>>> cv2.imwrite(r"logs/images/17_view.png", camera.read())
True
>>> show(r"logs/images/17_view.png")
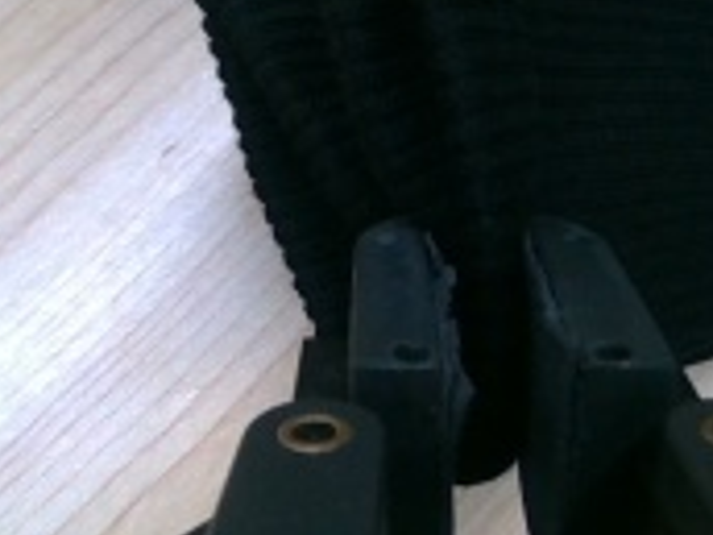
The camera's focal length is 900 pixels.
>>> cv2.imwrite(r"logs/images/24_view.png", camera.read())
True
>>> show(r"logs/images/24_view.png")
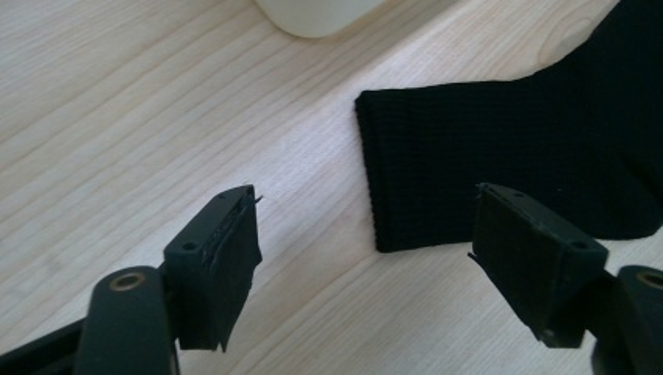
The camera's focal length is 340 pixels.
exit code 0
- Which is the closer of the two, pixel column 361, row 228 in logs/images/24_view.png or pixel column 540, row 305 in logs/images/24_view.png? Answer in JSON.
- {"value": "pixel column 540, row 305 in logs/images/24_view.png"}
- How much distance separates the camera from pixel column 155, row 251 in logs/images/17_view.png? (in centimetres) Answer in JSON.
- {"value_cm": 16.4}
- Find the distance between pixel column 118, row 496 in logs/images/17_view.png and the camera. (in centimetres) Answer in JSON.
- {"value_cm": 15.9}
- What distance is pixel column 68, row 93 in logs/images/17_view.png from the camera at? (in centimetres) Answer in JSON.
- {"value_cm": 16.5}
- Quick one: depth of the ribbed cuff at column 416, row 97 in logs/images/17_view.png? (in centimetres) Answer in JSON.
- {"value_cm": 9.9}
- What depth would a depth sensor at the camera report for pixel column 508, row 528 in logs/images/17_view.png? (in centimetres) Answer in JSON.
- {"value_cm": 16.4}
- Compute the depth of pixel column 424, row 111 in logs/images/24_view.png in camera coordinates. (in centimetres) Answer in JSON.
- {"value_cm": 16.6}
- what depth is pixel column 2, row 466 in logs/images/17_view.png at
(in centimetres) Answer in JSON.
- {"value_cm": 15.8}
